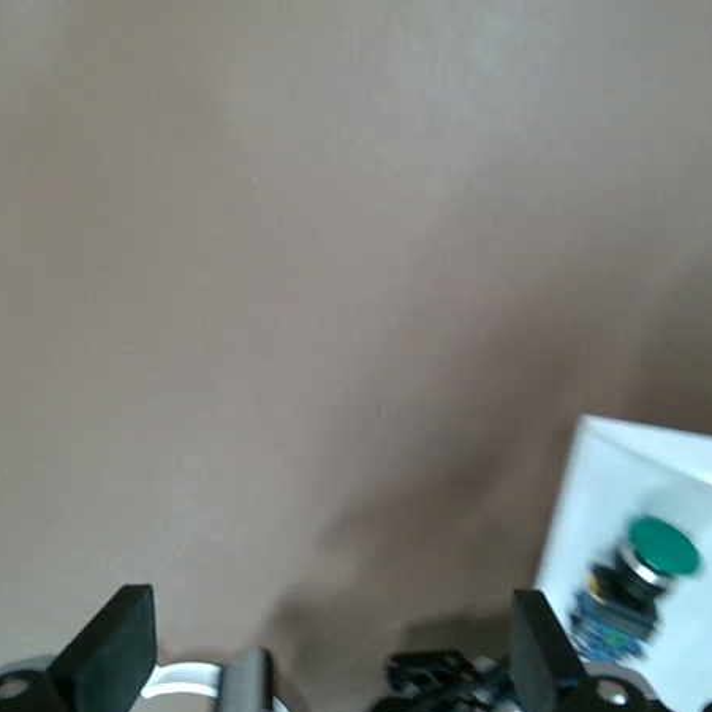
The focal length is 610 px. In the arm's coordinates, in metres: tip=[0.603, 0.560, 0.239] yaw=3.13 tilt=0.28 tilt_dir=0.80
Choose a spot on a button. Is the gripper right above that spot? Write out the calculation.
Button: at (635, 576)
Where the gripper would land: (431, 357)
Offset right in the image ≈ 0.115 m
Offset up in the image ≈ -0.086 m
Image right, in the arm's axes = (cos(yaw), sin(yaw)) = (cos(3.13), sin(3.13)) = (-1.000, 0.012)
Image up, in the arm's axes = (-sin(yaw), cos(yaw)) = (-0.012, -1.000)
Move = offset right × image right + offset up × image up = 0.115 × (-1.000, 0.012) + (-0.086) × (-0.012, -1.000) = (-0.114, 0.087) m
New position = tip + move = (0.603, 0.560) + (-0.114, 0.087) = (0.489, 0.647) m
Distance to move = √((-0.114)² + 0.087²) = 0.143 m
Lined up (within 0.02 m)? 0.143 ≥ 0.02, so no
